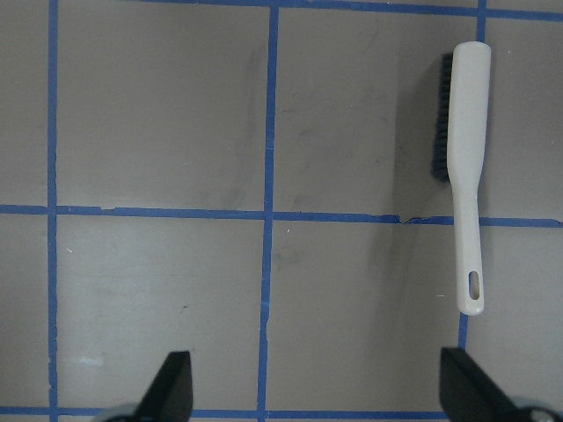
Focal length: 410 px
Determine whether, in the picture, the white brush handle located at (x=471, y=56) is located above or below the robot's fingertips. above
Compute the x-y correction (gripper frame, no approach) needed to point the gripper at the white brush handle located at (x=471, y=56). right 7.1 inches, up 7.6 inches
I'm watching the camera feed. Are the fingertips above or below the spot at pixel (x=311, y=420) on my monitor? above
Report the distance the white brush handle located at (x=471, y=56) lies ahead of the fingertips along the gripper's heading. 10.8 inches
